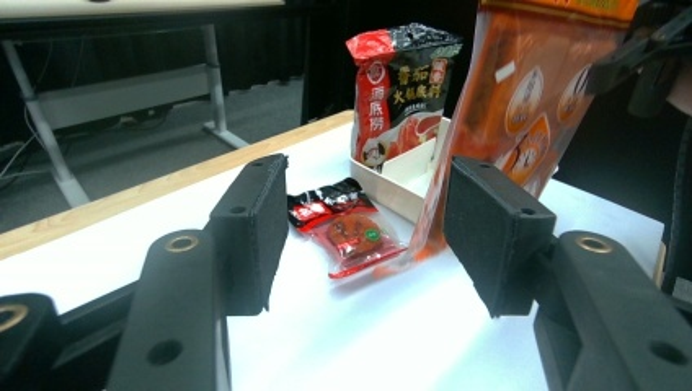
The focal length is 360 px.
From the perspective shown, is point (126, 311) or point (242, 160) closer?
point (126, 311)

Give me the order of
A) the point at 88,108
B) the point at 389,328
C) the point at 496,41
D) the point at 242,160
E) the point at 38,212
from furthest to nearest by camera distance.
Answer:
the point at 88,108 > the point at 38,212 > the point at 242,160 > the point at 389,328 > the point at 496,41

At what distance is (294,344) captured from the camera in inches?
12.07

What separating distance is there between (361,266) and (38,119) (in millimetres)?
1579

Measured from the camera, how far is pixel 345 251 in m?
0.38

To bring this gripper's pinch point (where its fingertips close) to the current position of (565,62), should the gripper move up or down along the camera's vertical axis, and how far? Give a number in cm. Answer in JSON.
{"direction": "up", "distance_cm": 7.2}

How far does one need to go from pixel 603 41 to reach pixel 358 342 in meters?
0.29

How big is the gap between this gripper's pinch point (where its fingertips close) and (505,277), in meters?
0.05

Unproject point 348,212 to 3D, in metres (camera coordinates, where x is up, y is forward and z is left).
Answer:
(-0.021, 0.441, -0.003)

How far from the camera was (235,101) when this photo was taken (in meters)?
2.43

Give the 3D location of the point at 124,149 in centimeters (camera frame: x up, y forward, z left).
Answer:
(24.4, 182.7, 114.8)

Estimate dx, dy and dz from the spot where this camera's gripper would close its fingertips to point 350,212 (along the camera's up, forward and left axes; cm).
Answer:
(-2.5, 33.3, 0.0)

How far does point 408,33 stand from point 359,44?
0.06 metres

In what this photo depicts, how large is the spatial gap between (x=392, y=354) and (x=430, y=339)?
0.130ft

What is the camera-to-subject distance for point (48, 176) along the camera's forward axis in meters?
1.57

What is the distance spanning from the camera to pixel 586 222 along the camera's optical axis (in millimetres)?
492

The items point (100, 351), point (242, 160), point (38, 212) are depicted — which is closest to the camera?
point (100, 351)

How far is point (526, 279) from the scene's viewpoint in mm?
81

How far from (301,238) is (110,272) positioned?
0.643ft

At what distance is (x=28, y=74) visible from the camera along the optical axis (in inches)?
60.80

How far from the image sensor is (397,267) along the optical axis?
39.0 centimetres

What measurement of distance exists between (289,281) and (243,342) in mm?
78

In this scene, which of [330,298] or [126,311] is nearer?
[126,311]

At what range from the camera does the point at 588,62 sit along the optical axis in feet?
0.72

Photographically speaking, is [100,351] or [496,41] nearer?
[100,351]

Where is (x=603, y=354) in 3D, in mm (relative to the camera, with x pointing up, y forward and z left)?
(-24, 52, -38)

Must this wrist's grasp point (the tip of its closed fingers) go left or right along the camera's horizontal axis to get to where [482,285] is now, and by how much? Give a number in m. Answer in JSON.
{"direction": "right", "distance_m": 0.030}
